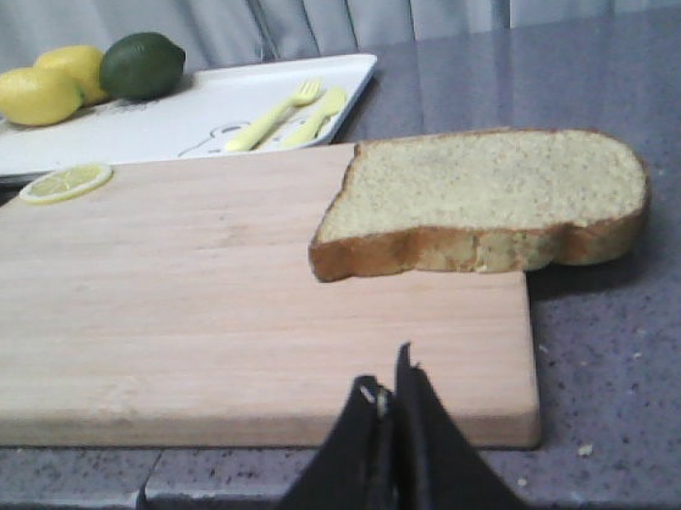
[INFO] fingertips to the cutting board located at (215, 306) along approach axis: 5.2 inches
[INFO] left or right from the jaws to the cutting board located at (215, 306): left
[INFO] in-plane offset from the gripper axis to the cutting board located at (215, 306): 2.9 inches to the left, then 1.5 inches down
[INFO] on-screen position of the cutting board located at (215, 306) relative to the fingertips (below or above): above
